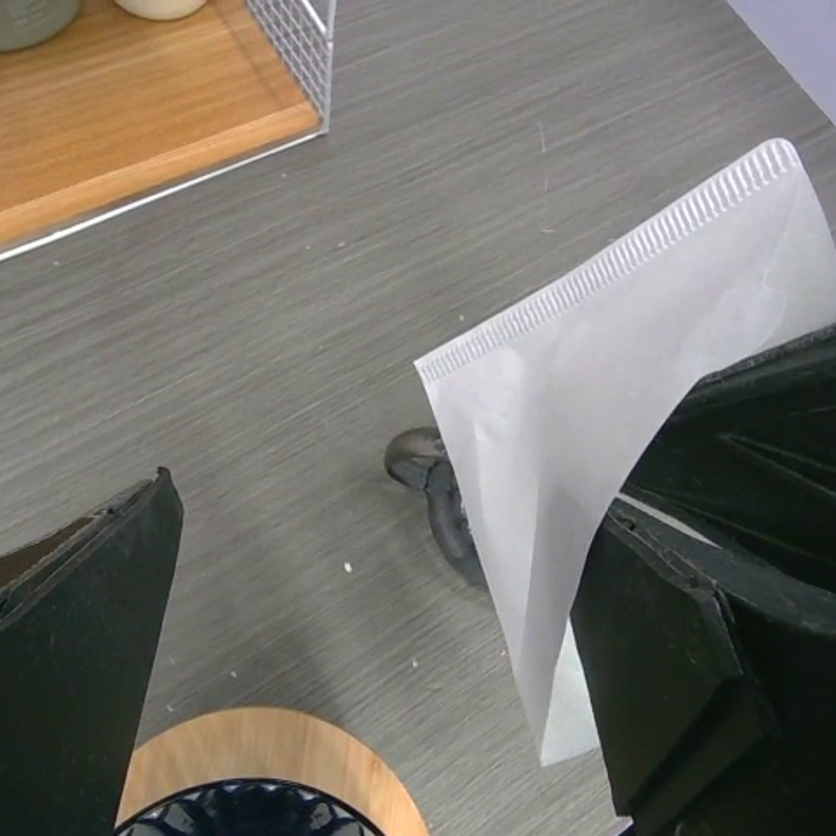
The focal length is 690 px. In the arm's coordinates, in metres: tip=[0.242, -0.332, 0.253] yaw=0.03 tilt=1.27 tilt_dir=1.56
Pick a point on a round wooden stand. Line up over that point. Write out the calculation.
Round wooden stand: pixel (277, 744)
Going straight down, the gripper lands at: (312, 620)
Gap right in the picture ≈ -0.017 m
Gap up in the picture ≈ -0.053 m
Picture right, in the arm's axes = (cos(yaw), sin(yaw)) = (cos(0.03), sin(0.03)) = (1.000, 0.030)
Picture up, in the arm's axes = (-sin(yaw), cos(yaw)) = (-0.030, 1.000)
Move = gap right × picture right + gap up × picture up = -0.017 × (1.000, 0.030) + (-0.053) × (-0.030, 1.000) = (-0.015, -0.054) m
Target = tip + move = (0.242, -0.332) + (-0.015, -0.054) = (0.227, -0.386) m
Length of the move = √((-0.015)² + (-0.054)²) = 0.056 m
Lined up to begin with (within 0.02 m)? 0.056 ≥ 0.02, so no
